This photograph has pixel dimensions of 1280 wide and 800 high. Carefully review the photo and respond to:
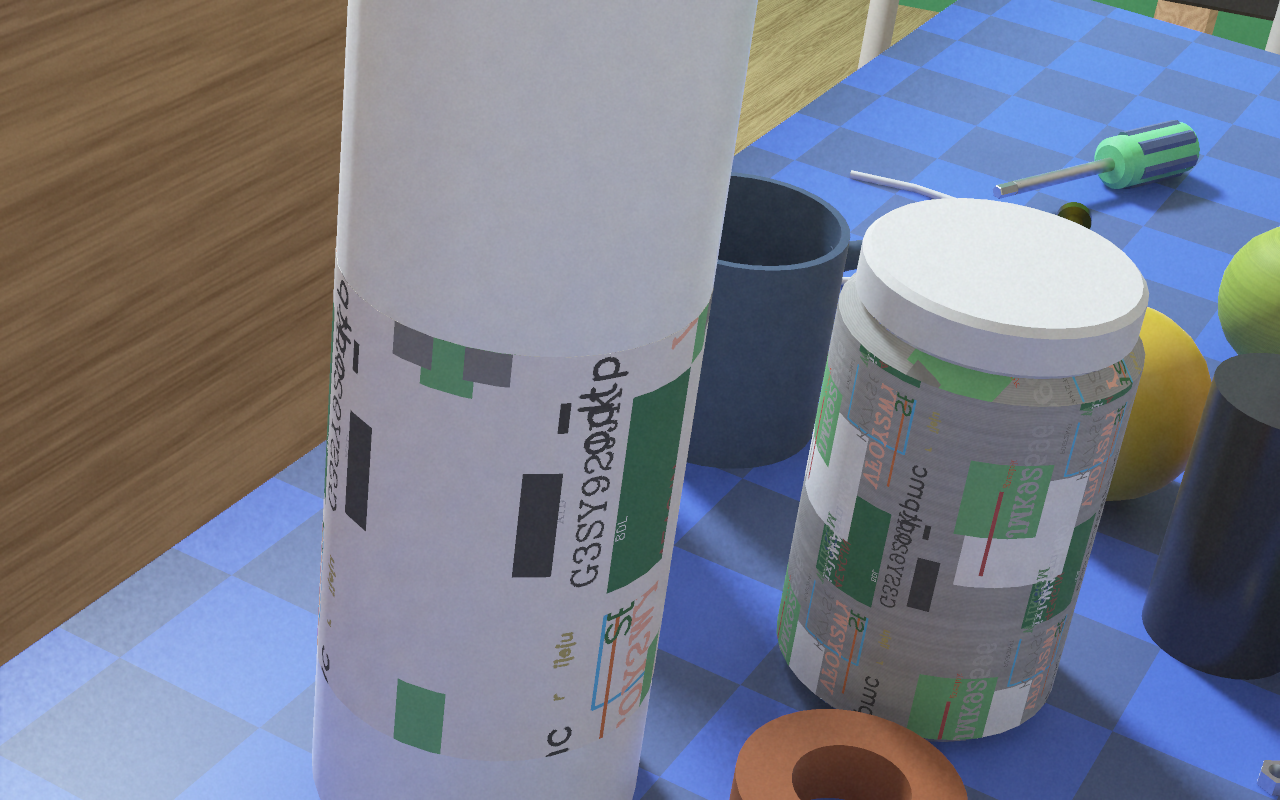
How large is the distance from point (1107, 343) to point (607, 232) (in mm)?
161

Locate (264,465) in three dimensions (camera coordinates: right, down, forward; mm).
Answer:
(-218, 38, 1204)

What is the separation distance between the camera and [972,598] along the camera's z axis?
56.2 cm

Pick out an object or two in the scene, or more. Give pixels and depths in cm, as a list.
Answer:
- jar (960, 464): 54.0 cm

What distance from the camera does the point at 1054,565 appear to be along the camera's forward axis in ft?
1.85

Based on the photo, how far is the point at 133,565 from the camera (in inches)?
44.11

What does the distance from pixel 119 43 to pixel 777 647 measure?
498 mm

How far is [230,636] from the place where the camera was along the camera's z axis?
599 millimetres

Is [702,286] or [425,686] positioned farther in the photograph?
[425,686]

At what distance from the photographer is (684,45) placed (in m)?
0.42

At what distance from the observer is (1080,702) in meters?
0.62

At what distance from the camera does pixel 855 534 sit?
56.7 centimetres

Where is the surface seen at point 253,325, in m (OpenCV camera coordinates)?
(-0.212, -0.041, 1.142)

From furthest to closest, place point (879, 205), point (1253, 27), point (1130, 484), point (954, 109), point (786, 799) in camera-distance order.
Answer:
point (1253, 27)
point (954, 109)
point (879, 205)
point (1130, 484)
point (786, 799)

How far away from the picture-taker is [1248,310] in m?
0.78

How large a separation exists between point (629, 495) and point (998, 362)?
110 mm

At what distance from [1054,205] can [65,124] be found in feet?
1.47

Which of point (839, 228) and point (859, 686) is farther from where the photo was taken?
point (839, 228)
